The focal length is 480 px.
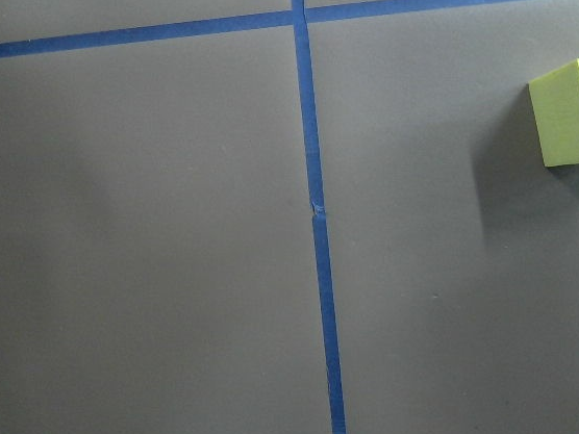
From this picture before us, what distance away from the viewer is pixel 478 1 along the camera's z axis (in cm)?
32.5

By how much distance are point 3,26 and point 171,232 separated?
18.2cm

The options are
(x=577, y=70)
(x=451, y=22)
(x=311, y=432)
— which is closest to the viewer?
(x=577, y=70)

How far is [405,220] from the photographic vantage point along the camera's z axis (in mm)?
338

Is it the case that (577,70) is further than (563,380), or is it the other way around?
(563,380)

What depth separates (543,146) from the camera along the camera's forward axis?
0.328 meters

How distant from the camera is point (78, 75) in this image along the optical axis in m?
0.334

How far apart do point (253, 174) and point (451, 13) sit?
0.173 metres

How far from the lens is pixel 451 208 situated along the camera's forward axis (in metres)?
0.336

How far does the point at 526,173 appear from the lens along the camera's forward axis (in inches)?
13.13

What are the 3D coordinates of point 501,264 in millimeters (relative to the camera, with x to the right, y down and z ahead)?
(149, 34, 339)

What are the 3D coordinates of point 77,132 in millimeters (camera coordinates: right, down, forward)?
(-147, -59, 337)

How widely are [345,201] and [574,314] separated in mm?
181

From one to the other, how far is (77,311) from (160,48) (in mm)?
194

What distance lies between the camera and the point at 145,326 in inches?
13.65

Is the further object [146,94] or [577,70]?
[146,94]

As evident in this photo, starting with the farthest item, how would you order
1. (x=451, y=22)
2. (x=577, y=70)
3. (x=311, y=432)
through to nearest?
(x=311, y=432) > (x=451, y=22) > (x=577, y=70)

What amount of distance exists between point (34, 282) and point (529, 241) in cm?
35.0

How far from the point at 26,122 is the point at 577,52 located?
381mm

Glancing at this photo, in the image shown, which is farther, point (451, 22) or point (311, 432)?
point (311, 432)

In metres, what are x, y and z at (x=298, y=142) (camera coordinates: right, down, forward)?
(0.006, -0.052, 0.335)

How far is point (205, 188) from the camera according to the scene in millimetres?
339

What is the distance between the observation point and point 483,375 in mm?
345
